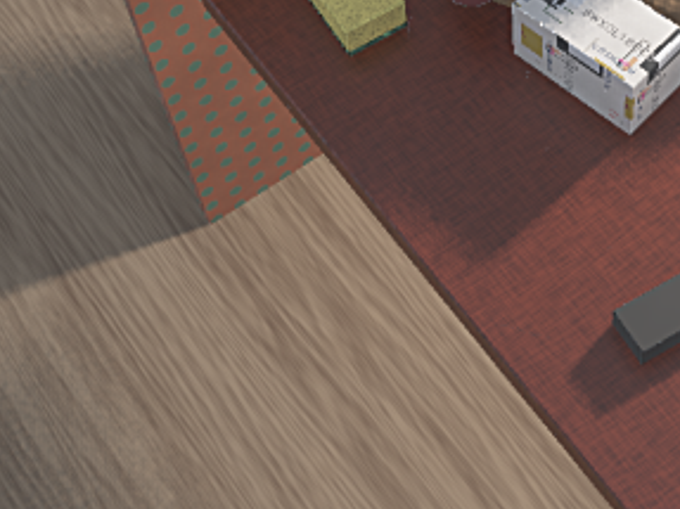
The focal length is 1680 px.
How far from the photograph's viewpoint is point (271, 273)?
7.120 ft

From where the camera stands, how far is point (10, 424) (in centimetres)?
211.2

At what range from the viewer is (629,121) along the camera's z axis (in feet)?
4.425

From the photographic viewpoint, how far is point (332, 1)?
141.6 centimetres

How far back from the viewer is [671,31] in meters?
1.323
